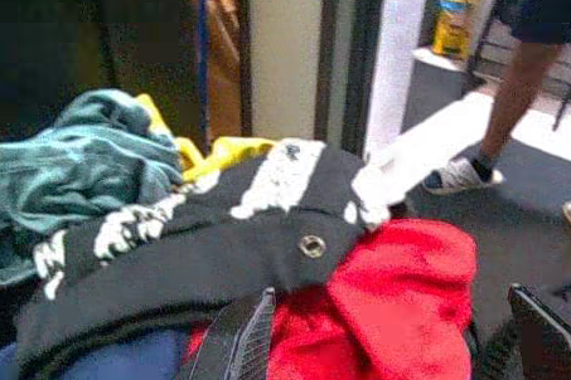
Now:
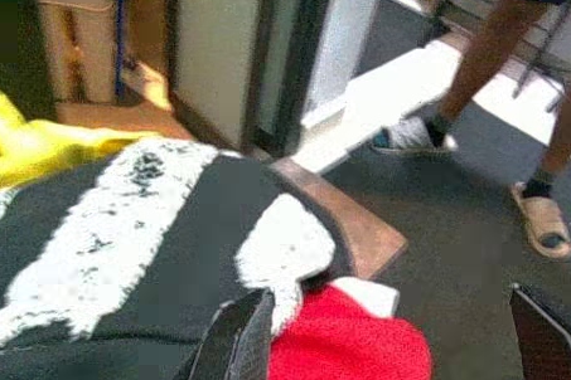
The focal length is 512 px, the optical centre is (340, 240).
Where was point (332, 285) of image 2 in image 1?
[408, 215]
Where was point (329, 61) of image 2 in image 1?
[379, 118]
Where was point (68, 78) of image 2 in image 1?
hidden
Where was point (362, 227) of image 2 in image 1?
hidden
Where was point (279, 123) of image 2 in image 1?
hidden
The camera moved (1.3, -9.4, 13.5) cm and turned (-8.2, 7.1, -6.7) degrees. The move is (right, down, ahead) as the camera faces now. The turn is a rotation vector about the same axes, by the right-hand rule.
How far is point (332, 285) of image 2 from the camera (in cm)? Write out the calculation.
Same point in image 1: (408, 215)
Lens distortion: small
Corrected for the turn = (408, 215) rotated by (8.2, -7.1, 6.7) degrees = (352, 146)
Parallax in y = 146 - 285 = -139 px
Pixels from centre = 146 - 240 = -94 px
Depth = (focal length * move down - pixels from centre * move ahead) / parallax = (512 * (-9.4) - (-94) * 13.5) / (-139) = (-4812.8 - (-1269)) / (-139) = -3543.8 / (-139) = 25.5 cm
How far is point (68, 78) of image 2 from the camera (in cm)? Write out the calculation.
Same point in image 1: hidden, so can't triangulate
Depth ≈ 114.9 cm
